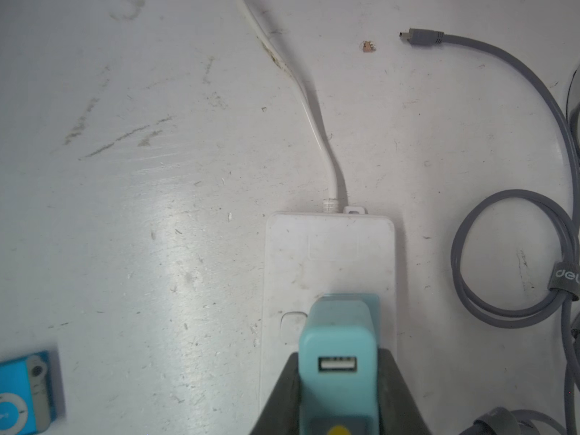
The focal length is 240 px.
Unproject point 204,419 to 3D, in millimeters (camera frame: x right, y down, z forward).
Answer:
(-53, 119, 158)

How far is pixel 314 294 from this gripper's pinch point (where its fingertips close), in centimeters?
4.7

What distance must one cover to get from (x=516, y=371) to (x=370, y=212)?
156mm

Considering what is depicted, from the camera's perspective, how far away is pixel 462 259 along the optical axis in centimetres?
16.9

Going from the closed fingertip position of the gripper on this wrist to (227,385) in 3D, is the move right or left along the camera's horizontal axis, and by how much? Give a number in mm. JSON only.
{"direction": "left", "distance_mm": 52}

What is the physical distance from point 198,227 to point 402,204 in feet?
0.481

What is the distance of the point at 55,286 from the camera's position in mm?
171

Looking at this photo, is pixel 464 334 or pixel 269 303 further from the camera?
pixel 464 334

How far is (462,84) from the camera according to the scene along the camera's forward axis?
189 millimetres

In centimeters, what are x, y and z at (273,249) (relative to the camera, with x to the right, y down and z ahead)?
(-0.8, 1.8, 14.3)

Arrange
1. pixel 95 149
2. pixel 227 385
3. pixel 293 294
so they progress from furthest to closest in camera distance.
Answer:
pixel 95 149, pixel 227 385, pixel 293 294

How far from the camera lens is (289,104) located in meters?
0.186

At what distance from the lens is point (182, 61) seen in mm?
191

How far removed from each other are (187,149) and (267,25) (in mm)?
108

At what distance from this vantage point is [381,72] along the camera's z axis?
0.190 meters

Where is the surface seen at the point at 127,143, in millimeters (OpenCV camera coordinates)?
(-108, -47, 183)

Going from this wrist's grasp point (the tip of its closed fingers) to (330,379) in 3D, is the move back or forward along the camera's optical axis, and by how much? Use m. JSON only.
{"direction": "back", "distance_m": 0.021}

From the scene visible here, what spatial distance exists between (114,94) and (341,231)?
17.9 cm

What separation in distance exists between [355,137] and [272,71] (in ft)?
0.255

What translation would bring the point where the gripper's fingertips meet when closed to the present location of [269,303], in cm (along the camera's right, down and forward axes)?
(-2.4, -0.8, 4.6)

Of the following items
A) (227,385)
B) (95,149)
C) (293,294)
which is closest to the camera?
(293,294)

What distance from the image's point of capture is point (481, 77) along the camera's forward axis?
0.623ft

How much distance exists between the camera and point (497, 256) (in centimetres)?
16.9

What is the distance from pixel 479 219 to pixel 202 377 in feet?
0.739

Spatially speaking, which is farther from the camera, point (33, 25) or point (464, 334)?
point (33, 25)

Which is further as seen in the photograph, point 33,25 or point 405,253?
point 33,25

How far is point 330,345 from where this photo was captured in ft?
0.241
